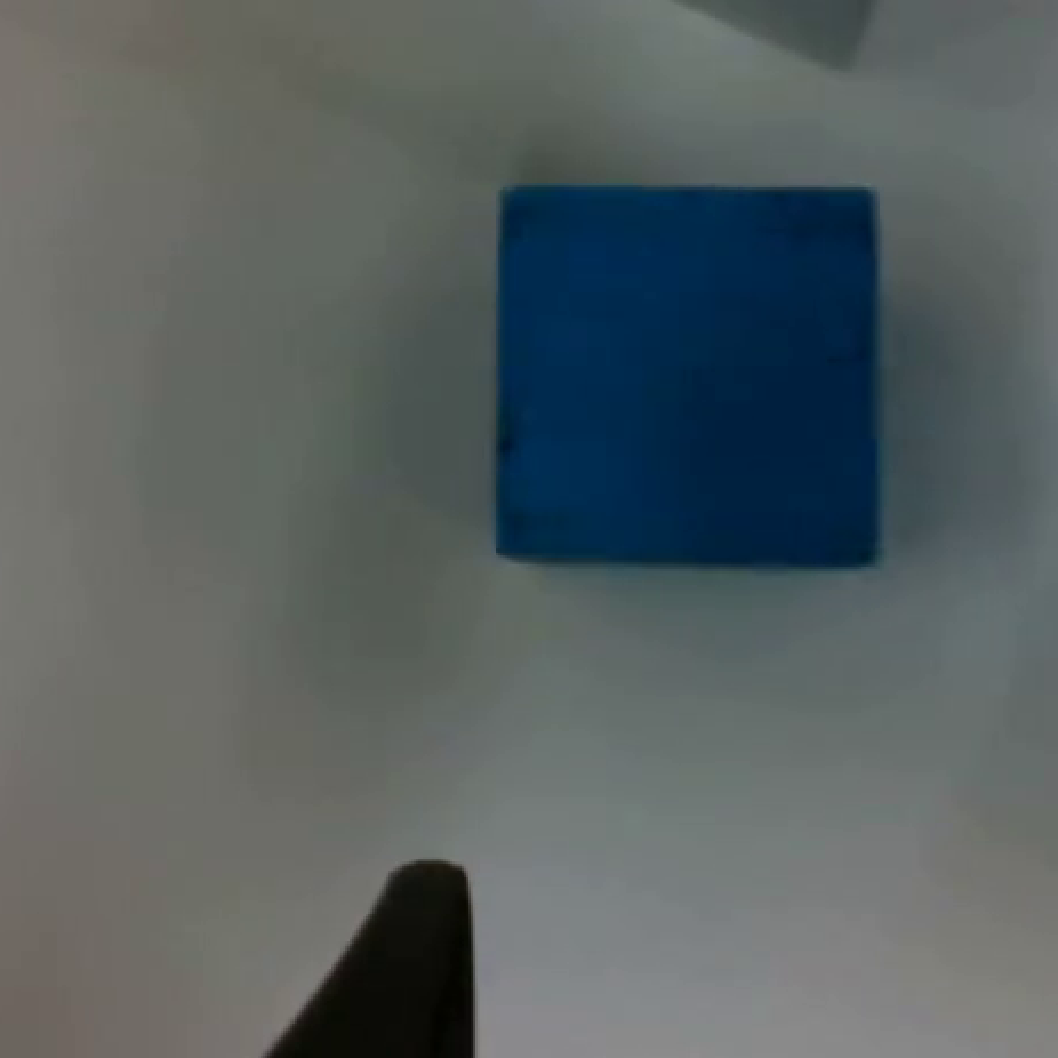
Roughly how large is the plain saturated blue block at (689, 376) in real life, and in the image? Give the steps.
Actual size ~ 4.8 cm
Opposite edges: (498, 373), (875, 379)
Apparent size = sqrt((875 - 498)**2 + (379 - 373)**2) = 377 px
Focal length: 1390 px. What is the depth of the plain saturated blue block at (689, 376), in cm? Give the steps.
Distance = focal length * actual size / apparent size = 1390 * 4.8 / 377 = 17.7 cm
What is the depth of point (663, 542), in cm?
18.0
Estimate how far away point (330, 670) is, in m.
0.228
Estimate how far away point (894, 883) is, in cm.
22.0
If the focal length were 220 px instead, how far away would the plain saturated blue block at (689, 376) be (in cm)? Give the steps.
Distance = focal length * actual size / apparent size = 220 * 4.8 / 377 = 2.8 cm
